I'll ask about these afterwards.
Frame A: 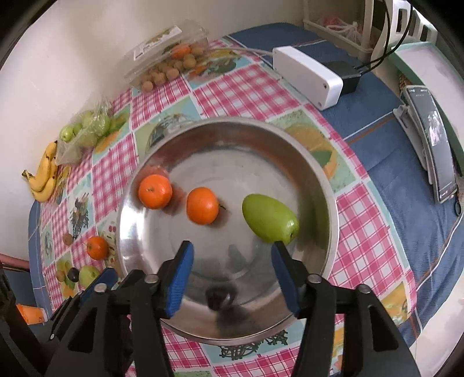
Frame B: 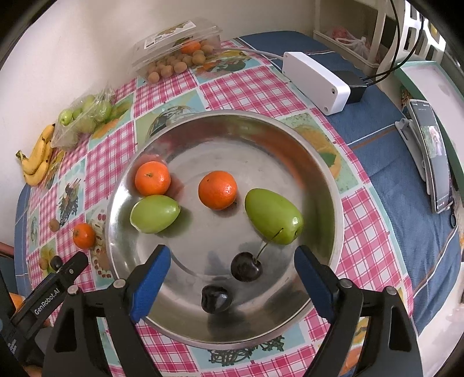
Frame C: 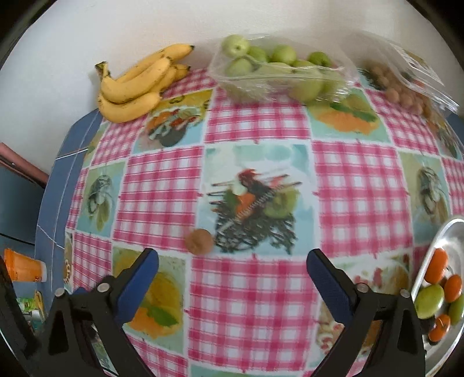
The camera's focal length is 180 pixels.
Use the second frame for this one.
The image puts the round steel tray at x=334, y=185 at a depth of 131 mm.
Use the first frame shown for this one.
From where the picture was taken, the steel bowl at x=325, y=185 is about 135 mm away.
